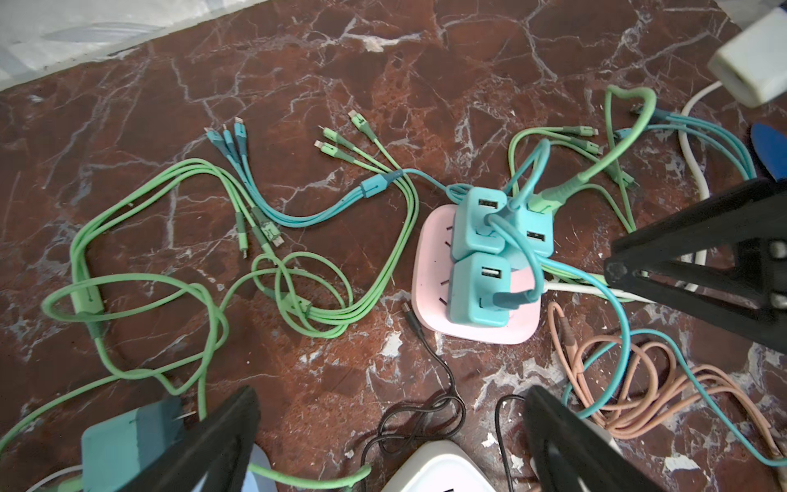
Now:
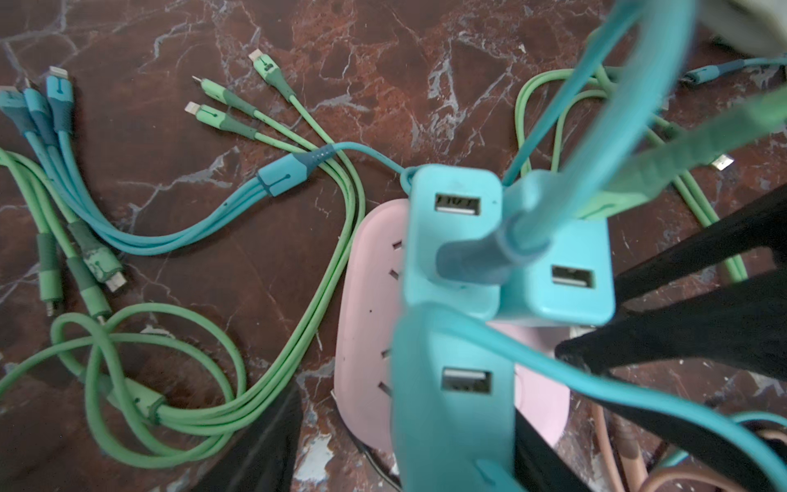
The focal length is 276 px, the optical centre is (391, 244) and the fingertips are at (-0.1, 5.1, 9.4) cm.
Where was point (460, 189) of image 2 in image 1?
[489, 197]
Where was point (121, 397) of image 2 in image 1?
[294, 298]
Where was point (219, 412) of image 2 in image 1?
[341, 312]
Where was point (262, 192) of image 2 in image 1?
[361, 194]
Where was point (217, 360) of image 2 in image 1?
[335, 288]
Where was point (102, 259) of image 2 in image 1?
[272, 228]
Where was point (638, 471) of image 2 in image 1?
[573, 350]
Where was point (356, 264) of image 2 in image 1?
[425, 237]
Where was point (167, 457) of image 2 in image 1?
[318, 332]
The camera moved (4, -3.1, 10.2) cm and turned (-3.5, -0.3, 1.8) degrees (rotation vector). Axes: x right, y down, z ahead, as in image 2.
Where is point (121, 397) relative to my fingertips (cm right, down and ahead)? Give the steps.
Match in image 1: (294, 298)
Lens distortion: small
Without the rotation = (294, 298) rotated by (3.5, 0.3, -1.8) degrees = (298, 284)
Parallax in x = 298 − 121 = 177 px
Pixels from centre = 298 − 391 = -93 px
Depth = (focal length × move right − pixels from centre × move ahead) ÷ parallax = (276 × 4 − (-93) × 10.2) ÷ 177 = (1104 − (-948.6)) ÷ 177 = 2052.6 ÷ 177 = 11.6 cm
Right of the camera ≈ -11.4 cm
Down from the camera ≈ 6.0 cm
From the fingertips = (right, down, depth) − fingertips = (-11.4, 6.0, 11.6) − (-0.1, 5.1, 9.4) = (-11.3, 0.9, 2.2) cm
If I closed now, would that point be between the fingertips? no
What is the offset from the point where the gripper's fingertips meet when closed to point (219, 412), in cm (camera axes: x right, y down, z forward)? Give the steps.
Match in image 1: (341, 312)
Lens distortion: small
Without the rotation = (341, 312) rotated by (3.5, 0.3, -1.8) degrees = (345, 296)
Parallax in x = 345 − 219 = 126 px
Pixels from centre = 345 − 391 = -46 px
Depth = (focal length × move right − pixels from centre × move ahead) ÷ parallax = (276 × 4 − (-46) × 10.2) ÷ 126 = (1104 − (-469.2)) ÷ 126 = 1573.2 ÷ 126 = 12.5 cm
Right of the camera ≈ -7.8 cm
Down from the camera ≈ 7.1 cm
From the fingertips = (right, down, depth) − fingertips = (-7.8, 7.1, 12.5) − (-0.1, 5.1, 9.4) = (-7.7, 2.0, 3.1) cm
If I closed now, would that point be between the fingertips? no
